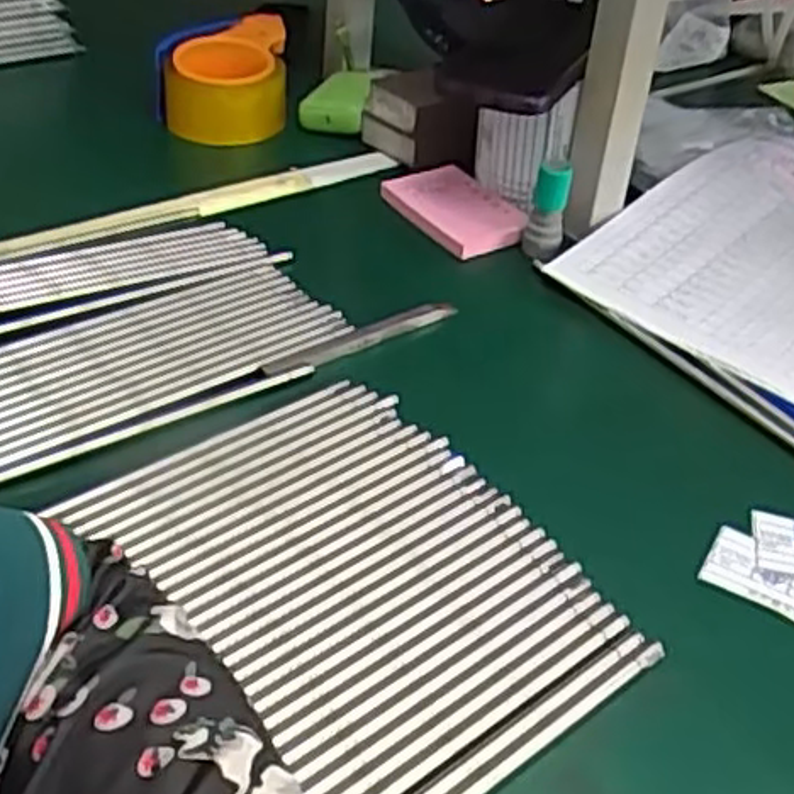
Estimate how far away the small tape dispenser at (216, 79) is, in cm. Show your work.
Edges: (246, 15), (246, 146)
True span ≈ 10.7 cm
Span in the image = 146 - 15 = 131 px
Focal length ≈ 1040 px
Depth = focal length * true span / span in the image = 1040 * 10.7 / 131 = 84.9 cm
